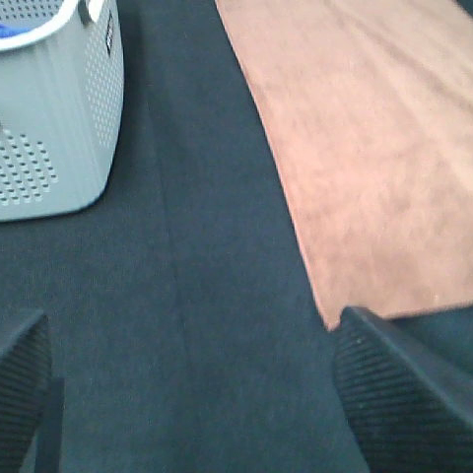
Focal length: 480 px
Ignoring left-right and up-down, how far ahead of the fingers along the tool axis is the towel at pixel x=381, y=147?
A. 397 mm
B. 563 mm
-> A
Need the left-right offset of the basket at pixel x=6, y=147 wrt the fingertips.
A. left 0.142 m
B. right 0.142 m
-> A
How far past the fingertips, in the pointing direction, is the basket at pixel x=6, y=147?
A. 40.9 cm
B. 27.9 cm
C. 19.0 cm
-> B
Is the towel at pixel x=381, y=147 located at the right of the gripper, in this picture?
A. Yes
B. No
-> A
